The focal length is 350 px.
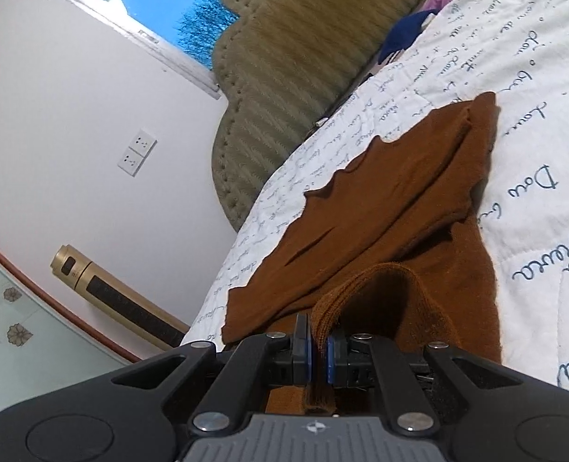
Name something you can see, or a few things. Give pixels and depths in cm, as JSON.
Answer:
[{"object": "olive padded headboard", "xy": [319, 35], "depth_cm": 130.0}, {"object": "wall socket", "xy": [133, 157], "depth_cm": 130.2}]

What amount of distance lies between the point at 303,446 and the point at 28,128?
66.37 inches

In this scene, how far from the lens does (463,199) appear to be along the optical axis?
0.221 metres

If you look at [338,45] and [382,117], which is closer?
[382,117]

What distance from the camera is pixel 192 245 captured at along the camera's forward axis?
137.7 centimetres

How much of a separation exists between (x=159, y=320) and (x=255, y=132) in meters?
0.797

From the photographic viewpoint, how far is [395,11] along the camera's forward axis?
52.54 inches

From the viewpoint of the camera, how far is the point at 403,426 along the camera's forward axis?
5.2 centimetres

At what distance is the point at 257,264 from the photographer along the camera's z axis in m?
0.623

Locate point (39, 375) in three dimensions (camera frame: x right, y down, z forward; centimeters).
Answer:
(-84.0, 47.3, 87.7)

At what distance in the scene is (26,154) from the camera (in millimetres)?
1196

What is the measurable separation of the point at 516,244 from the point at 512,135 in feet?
0.347

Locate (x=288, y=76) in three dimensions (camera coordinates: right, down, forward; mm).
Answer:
(9, -626, 1307)

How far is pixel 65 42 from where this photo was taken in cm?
116.2

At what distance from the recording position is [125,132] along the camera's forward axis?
1285mm

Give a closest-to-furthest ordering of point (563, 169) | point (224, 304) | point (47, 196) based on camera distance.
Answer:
point (563, 169) < point (224, 304) < point (47, 196)

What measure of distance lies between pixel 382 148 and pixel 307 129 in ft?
3.130

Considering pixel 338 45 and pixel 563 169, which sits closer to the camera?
pixel 563 169
